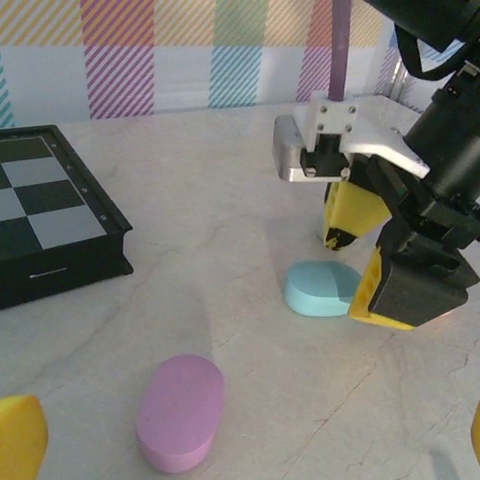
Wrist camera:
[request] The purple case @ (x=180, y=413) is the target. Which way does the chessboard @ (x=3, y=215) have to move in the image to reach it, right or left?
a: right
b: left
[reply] a
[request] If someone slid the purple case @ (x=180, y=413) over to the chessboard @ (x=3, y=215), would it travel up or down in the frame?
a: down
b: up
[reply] b
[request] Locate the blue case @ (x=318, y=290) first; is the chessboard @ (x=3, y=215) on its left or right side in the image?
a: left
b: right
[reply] a
